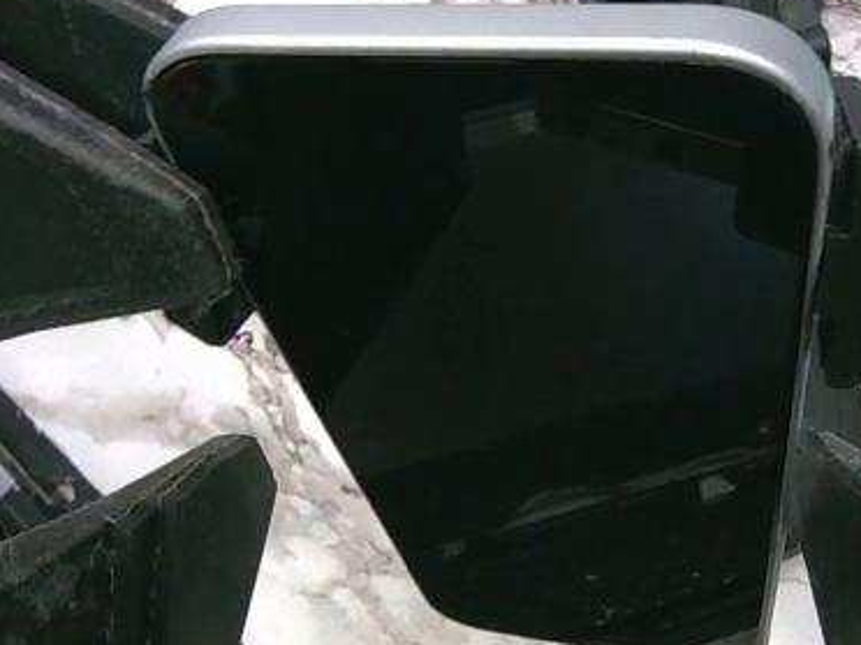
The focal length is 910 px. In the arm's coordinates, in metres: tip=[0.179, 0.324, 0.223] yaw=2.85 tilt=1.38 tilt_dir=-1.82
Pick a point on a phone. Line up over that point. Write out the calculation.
Phone: at (531, 230)
Where the gripper would land: (524, 460)
Error right in the picture: about 0.020 m
Error up in the picture: about 0.001 m
Picture right, in the arm's axes = (cos(yaw), sin(yaw)) = (cos(2.85), sin(2.85)) = (-0.958, 0.287)
Picture up, in the arm's axes = (-sin(yaw), cos(yaw)) = (-0.287, -0.958)
Move = error right * picture right + error up * picture up = 0.020 * (-0.958, 0.287) + 0.001 * (-0.287, -0.958) = (-0.019, 0.005) m
Goal = tip + move = (0.179, 0.324) + (-0.019, 0.005) = (0.160, 0.329) m
Distance to move = sqrt((-0.019)^2 + 0.005^2) = 0.01965 m
Lined up before the move (within 0.02 m)? 0.01965 < 0.02, so yes
